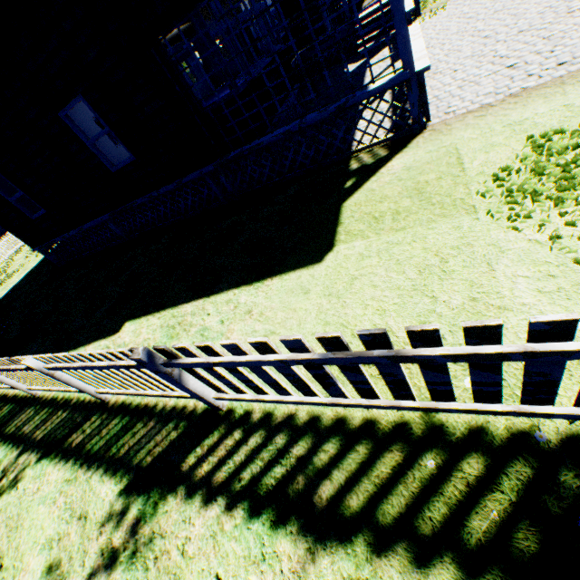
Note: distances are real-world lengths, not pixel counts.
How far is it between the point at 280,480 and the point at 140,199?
8.40 m

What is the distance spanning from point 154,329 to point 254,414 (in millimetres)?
3148

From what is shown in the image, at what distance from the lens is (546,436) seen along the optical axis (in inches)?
80.0

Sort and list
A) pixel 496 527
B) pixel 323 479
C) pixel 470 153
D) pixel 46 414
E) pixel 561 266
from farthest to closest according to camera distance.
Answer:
pixel 46 414 → pixel 470 153 → pixel 561 266 → pixel 323 479 → pixel 496 527

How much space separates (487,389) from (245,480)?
7.52ft

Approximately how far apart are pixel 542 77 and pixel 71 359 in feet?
27.4

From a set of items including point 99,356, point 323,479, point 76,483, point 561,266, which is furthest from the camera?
point 76,483

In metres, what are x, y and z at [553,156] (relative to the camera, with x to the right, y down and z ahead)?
(3.29, -1.67, 3.62)

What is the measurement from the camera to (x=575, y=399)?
5.89 feet

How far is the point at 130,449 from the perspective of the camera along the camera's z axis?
3.77 m

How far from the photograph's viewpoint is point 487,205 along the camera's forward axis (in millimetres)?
3645

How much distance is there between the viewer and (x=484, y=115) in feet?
16.3

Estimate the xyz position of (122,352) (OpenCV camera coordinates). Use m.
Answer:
(-1.69, 0.64, 2.94)

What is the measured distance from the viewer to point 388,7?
11.0m

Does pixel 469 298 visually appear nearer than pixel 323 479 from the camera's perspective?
No

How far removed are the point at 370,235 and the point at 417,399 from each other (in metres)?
2.62

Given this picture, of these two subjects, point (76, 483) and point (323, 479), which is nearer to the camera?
point (323, 479)

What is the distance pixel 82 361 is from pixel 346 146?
6064mm

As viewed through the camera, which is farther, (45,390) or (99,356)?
(45,390)

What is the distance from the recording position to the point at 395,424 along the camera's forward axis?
2521 millimetres

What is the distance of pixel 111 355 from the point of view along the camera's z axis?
3.15 meters

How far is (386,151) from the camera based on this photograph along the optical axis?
5.73 meters

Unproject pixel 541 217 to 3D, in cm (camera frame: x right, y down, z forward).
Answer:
(275, -80, 318)
